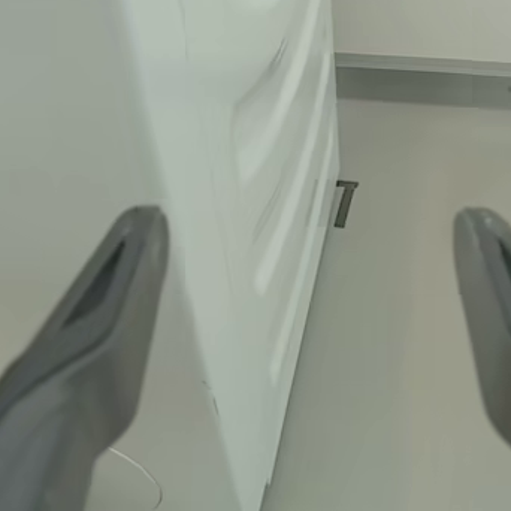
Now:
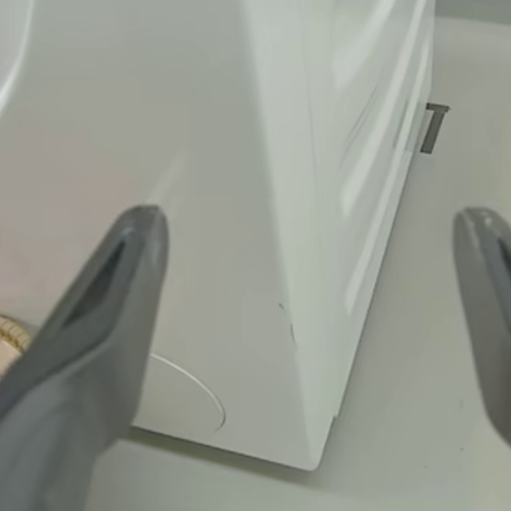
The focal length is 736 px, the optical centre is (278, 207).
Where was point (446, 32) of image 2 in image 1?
[350, 113]
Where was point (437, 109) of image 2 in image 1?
[347, 185]
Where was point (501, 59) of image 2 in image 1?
[401, 135]
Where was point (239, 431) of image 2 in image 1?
[179, 506]
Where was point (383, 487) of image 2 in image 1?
out of view
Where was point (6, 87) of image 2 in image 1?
out of view
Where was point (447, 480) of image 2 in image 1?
out of view
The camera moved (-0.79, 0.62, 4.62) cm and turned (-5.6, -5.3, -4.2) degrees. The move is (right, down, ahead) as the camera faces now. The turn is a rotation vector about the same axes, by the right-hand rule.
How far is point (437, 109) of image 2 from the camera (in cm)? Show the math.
In image 1: (347, 185)
Lens distortion: small
Corrected for the turn = (347, 185) rotated by (5.6, 5.3, 4.2) degrees = (421, 120)
Disparity in x = 421 - 437 = -16 px
Pixels from centre = 421 - 278 = 143 px
Depth = (focal length * move right - pixels from centre * move ahead) / disparity = (736 * (-0.79) - 143 * 4.62) / (-16) = (-581.44 - 660.66) / (-16) = -1242.1 / (-16) = 77.6 cm
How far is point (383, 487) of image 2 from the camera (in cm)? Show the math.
In image 1: out of view, so can't triangulate
Depth: about 48.3 cm
